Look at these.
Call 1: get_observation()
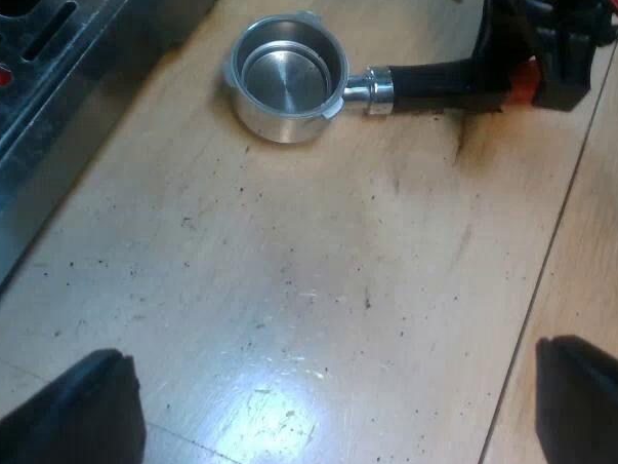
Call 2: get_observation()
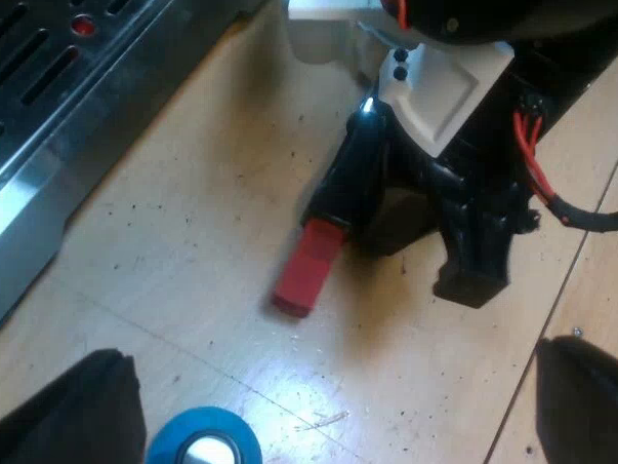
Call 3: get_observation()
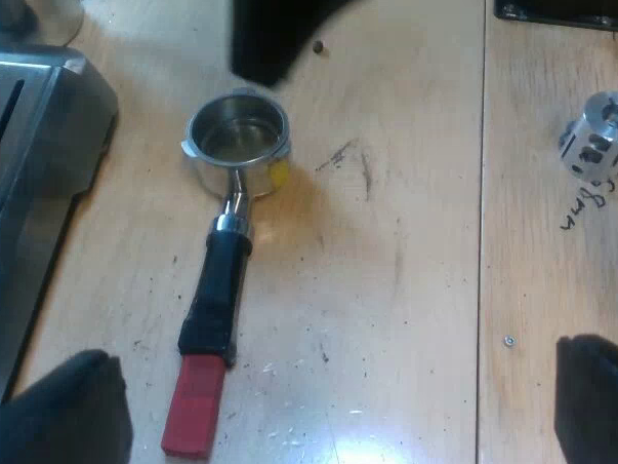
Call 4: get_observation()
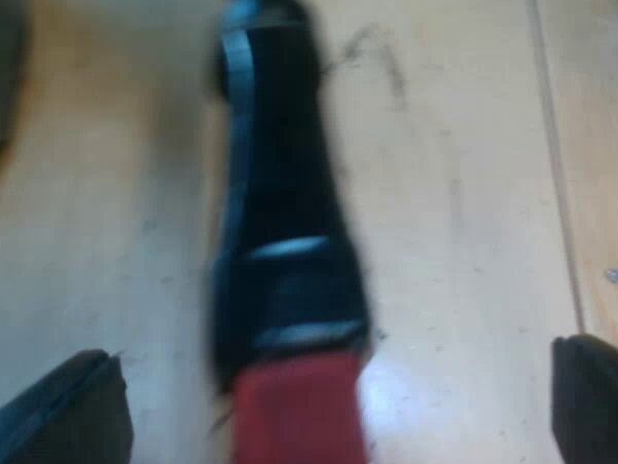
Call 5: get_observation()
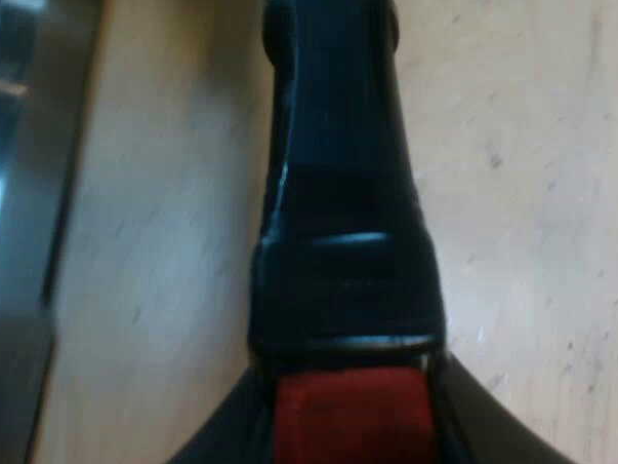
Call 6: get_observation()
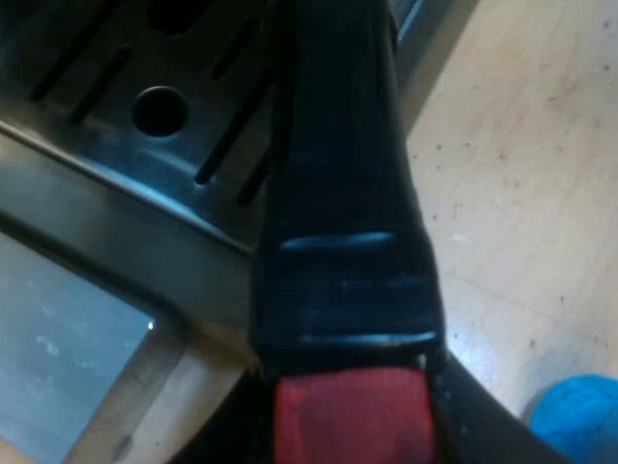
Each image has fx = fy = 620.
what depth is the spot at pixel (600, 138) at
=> 0.273 m
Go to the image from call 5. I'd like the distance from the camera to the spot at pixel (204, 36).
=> 0.247 m
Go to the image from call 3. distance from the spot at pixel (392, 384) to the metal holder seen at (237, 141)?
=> 0.176 m
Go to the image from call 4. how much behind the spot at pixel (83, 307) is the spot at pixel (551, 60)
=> 0.056 m
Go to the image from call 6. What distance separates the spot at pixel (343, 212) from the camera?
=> 0.090 m
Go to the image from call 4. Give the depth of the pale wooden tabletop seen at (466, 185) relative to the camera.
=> 0.270 m
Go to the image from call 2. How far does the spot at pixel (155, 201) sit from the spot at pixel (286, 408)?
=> 0.124 m
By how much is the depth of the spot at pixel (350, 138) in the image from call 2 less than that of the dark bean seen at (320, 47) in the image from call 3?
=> 0.119 m
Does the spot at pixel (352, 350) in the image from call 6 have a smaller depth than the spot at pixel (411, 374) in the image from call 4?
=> Yep
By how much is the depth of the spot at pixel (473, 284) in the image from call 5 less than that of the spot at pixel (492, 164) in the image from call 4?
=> 0.043 m
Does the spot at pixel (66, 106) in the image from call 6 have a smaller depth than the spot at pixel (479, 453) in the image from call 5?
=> Nope
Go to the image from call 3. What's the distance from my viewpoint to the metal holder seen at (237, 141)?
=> 0.392 m
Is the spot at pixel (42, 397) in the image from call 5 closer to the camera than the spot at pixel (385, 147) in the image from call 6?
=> Nope
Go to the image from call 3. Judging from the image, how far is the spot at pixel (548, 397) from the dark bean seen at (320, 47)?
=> 0.274 m
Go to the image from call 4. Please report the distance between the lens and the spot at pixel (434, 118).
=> 0.281 m
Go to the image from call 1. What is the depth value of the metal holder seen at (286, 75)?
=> 0.347 m
